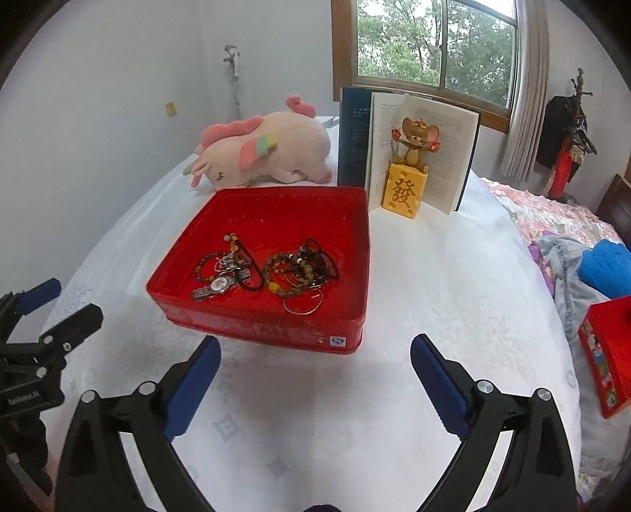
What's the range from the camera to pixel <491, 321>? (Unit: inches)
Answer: The estimated depth of pixel <491, 321> from the camera is 9.8 in.
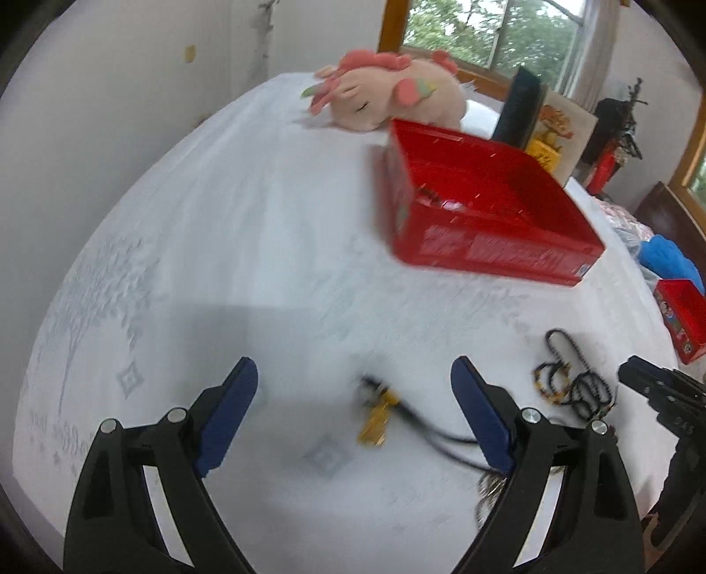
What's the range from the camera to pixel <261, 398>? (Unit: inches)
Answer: The estimated depth of pixel <261, 398> from the camera is 6.4 in.
